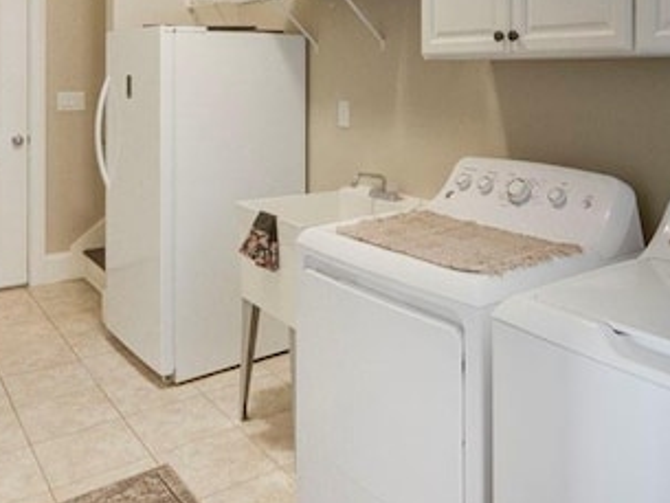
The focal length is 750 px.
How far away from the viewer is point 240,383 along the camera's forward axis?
118 inches

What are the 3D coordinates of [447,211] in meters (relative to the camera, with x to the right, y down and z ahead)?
(0.34, -0.12, 2.24)

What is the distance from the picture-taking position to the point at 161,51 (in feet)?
9.98

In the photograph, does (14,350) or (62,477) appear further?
(14,350)

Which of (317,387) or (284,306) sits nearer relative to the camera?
(317,387)

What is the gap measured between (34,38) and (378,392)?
385cm

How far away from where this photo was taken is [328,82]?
130 inches

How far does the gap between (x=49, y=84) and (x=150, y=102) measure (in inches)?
74.2

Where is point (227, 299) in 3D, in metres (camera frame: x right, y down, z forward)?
(-0.48, 0.21, 3.40)

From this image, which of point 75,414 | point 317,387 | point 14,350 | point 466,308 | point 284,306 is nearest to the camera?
point 466,308

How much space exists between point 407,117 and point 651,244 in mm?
1309

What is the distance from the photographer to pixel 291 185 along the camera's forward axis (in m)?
3.50

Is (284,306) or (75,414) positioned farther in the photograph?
(75,414)

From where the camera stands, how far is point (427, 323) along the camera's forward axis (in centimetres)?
158

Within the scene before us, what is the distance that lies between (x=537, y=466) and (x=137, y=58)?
2579mm

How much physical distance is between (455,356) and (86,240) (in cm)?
397

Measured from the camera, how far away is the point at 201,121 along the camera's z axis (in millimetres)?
3192

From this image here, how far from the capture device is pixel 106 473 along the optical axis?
2.64 m

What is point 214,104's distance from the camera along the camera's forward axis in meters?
3.22

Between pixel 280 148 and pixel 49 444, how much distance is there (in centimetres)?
154

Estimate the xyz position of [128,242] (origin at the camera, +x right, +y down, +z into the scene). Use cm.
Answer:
(-96, -5, 352)

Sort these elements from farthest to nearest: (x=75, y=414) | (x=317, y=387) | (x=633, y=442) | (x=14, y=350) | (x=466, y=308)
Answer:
(x=14, y=350), (x=75, y=414), (x=317, y=387), (x=466, y=308), (x=633, y=442)

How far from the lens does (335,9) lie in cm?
319
